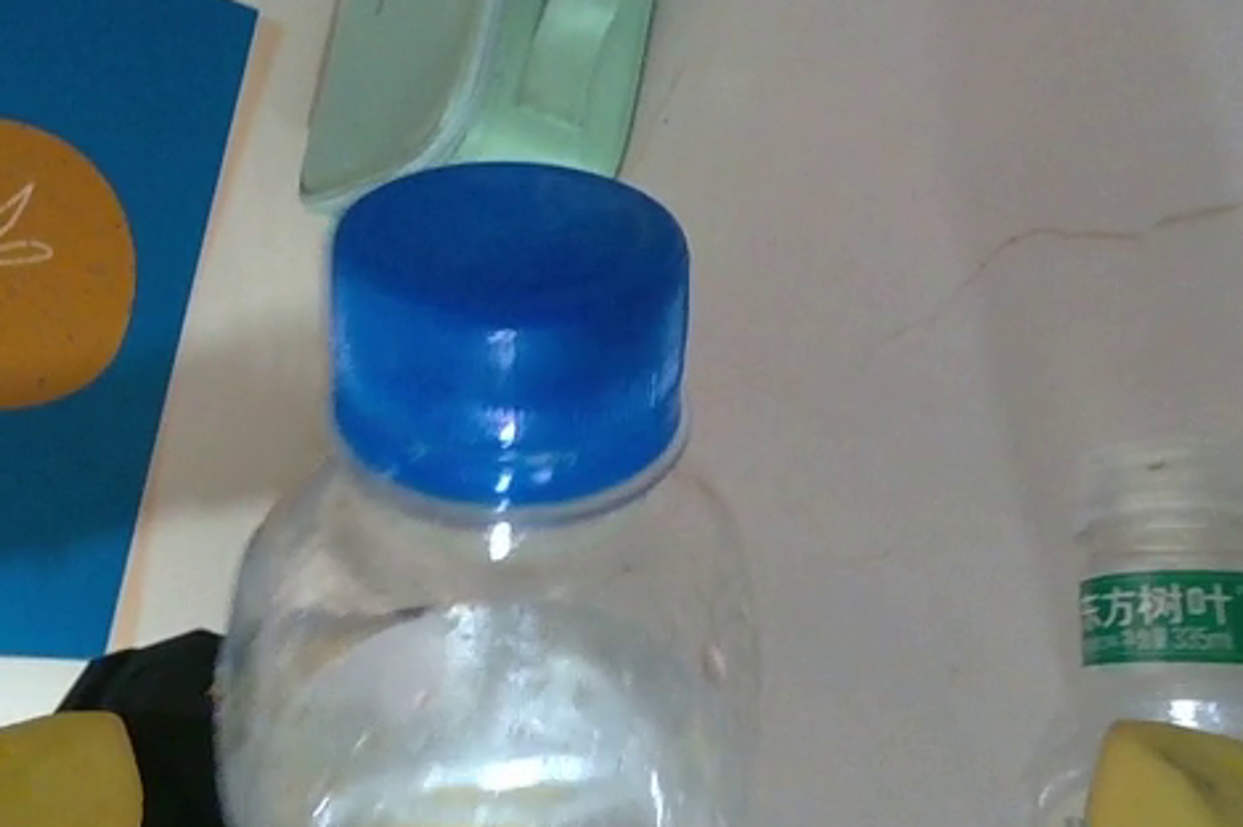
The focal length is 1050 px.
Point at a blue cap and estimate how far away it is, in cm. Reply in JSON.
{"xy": [526, 401], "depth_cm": 7.7}
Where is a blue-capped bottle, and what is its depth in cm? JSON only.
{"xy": [488, 674], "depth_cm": 8.5}
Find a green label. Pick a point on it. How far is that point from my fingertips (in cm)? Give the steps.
Where the fingertips would meet: at (614, 767), depth ~ 9.4 cm
Green label: at (1143, 618), depth ~ 21.3 cm
Ahead = object depth - fingertip depth = 21.3 - 9.4 = 11.9 cm
Right of the fingertips ~ 11.1 cm
Down from the fingertips ~ 1.2 cm
Distance = sqrt(ahead**2 + right**2 + down**2) = sqrt(11.9**2 + 11.1**2 + 1.2**2) = 16.3 cm
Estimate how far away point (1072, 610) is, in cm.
27.4
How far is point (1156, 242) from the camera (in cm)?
27.5
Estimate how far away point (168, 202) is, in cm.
61.9
